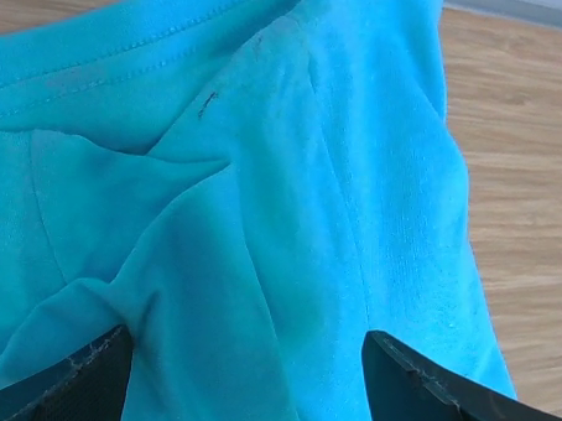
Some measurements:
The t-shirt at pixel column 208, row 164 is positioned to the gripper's left.
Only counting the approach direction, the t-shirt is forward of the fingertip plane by 4 cm.
